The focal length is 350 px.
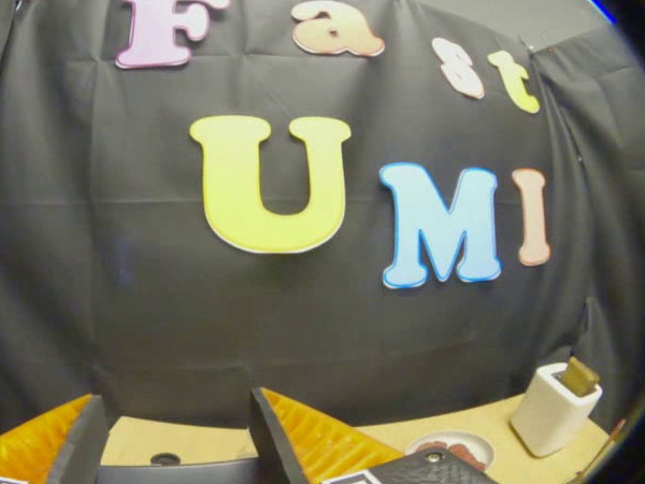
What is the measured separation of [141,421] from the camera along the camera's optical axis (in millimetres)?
652

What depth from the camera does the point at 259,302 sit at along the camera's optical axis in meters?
0.737

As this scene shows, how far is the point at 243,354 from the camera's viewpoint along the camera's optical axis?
0.724 meters

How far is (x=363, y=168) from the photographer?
0.831 metres

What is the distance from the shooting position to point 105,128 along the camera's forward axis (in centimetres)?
64.9

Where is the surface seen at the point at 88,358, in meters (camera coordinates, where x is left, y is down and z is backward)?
(0.514, 0.325, -0.618)

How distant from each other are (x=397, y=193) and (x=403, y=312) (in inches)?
12.76

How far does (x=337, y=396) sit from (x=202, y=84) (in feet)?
3.053

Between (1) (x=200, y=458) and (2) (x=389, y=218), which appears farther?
(2) (x=389, y=218)

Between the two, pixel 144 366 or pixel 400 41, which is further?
pixel 400 41

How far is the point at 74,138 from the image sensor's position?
62.4 centimetres

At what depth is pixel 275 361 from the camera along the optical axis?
0.745 m

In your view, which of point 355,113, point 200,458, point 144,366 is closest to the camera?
point 200,458

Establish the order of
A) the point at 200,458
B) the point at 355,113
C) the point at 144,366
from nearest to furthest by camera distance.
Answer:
the point at 200,458
the point at 144,366
the point at 355,113

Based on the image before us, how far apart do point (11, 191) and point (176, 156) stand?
42.9 cm

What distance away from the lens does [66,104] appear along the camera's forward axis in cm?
62.1

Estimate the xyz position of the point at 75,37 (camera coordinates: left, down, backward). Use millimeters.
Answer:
(618, -694, -626)

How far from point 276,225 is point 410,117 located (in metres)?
0.519

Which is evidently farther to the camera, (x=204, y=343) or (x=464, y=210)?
(x=464, y=210)

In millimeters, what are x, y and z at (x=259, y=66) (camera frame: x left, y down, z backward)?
(120, -513, -779)

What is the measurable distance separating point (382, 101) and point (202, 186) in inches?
21.84

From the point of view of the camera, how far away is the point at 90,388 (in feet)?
2.019

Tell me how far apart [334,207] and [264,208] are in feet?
0.529
